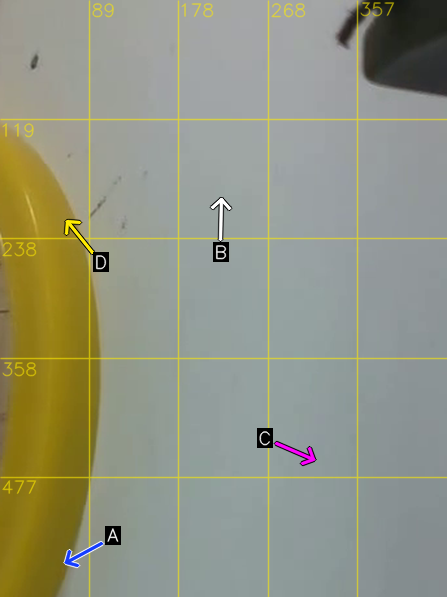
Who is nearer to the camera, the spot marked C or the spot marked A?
Pretty sure it's the spot marked C.

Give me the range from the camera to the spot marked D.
It's 13.0 inches away.

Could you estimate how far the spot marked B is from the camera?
Maybe 11.6 inches.

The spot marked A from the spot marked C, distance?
Best guess: 3.2 inches.

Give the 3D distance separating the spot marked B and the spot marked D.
Straight line: 2.2 inches.

